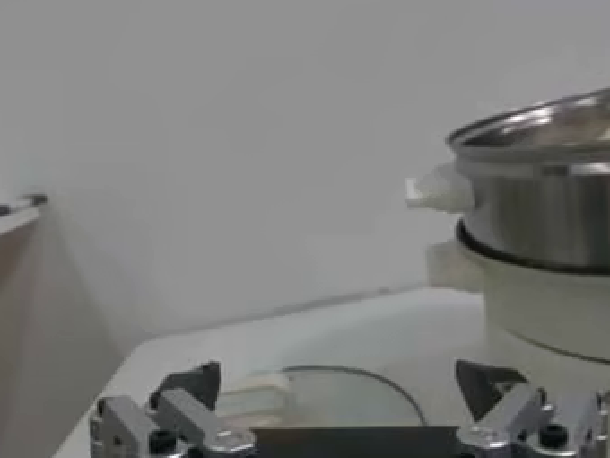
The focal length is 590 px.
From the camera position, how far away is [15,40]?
2.382 feet

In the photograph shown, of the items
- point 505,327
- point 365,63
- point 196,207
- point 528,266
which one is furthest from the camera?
point 196,207

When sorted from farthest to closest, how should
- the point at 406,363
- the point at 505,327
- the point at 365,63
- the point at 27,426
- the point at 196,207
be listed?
the point at 27,426 → the point at 196,207 → the point at 365,63 → the point at 406,363 → the point at 505,327

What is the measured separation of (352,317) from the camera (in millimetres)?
730

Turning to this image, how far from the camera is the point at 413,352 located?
0.606m

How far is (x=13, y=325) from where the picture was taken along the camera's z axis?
825 mm

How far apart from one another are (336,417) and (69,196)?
18.58 inches

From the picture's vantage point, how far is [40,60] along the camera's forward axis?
0.731 metres

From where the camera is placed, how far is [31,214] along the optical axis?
29.37 inches

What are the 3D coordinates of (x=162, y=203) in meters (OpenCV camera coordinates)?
(-0.185, -0.032, 0.769)

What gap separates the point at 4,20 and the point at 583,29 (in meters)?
0.695

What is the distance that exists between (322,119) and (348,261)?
18.7 cm

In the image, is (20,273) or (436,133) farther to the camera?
(20,273)

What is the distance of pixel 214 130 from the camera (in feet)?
2.430

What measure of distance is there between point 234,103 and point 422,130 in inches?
9.24

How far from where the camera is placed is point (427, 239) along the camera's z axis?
2.498ft

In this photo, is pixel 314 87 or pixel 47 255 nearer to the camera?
pixel 314 87

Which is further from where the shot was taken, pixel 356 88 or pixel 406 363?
pixel 356 88

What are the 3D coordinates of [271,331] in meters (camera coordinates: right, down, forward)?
(-0.041, 0.128, 0.736)

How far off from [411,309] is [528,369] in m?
0.333

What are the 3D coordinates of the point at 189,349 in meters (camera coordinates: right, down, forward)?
(-0.145, 0.150, 0.737)

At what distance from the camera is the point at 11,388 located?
0.850 metres

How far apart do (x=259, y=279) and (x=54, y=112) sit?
33.6cm
